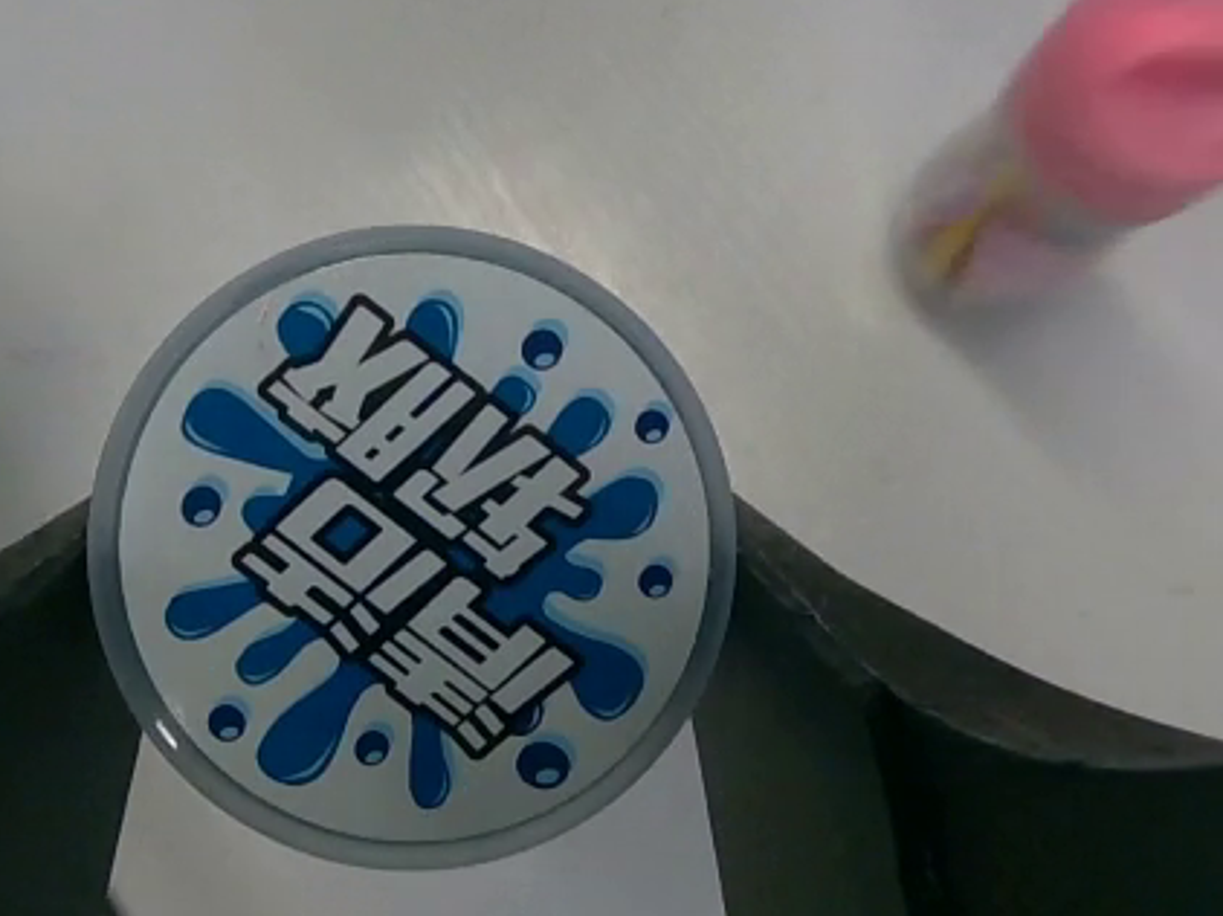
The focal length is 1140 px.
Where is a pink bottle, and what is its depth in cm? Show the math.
Pixel: (1183, 68)
Opposite edges: (1049, 26), (1161, 216)
Apparent size = √((1161 - 1049)² + (216 - 26)²) = 221 px
Real size ≈ 4.0 cm
Depth = focal length × real size / apparent size = 1140 × 4.0 / 221 = 20.6 cm
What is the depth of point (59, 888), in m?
0.10
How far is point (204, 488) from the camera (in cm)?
10.8
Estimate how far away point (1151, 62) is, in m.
0.20
